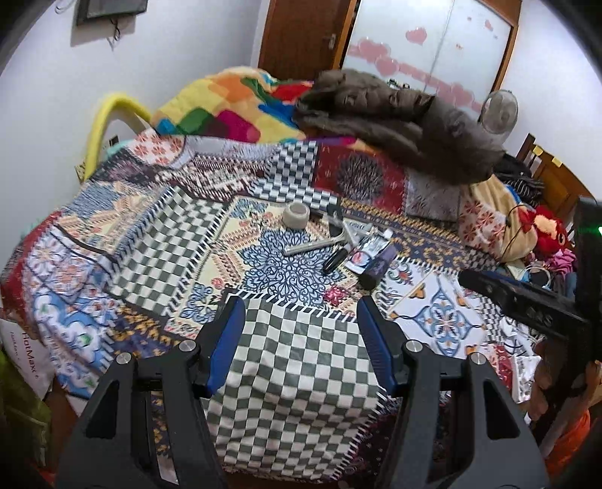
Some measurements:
- Could you tell me the width of the tape roll @ (295, 216), in inches?
- Approx. 1.5 inches.
- Between the tape roll @ (295, 216) and the brown jacket @ (421, 131), what's closest to the camera?
- The tape roll.
- What is the distance between the brown jacket @ (421, 131) and the tape roll @ (295, 216), measured point to point, in inches?
- Approx. 13.7 inches.
